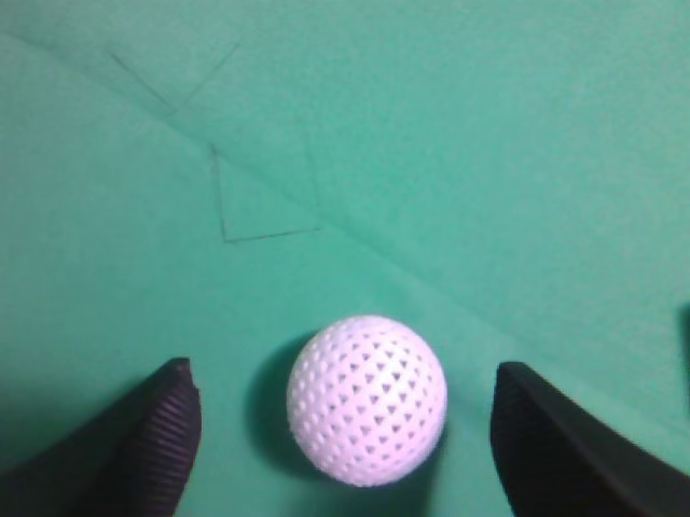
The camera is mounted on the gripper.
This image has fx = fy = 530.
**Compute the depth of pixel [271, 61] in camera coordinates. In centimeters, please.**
18.5 centimeters.

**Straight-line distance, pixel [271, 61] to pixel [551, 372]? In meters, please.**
0.137 meters.

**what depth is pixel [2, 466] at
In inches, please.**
6.4 inches.

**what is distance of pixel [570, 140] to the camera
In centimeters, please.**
17.5 centimeters.

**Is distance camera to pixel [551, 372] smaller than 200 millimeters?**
Yep.

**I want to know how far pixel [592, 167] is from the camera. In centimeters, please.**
17.4 centimeters.

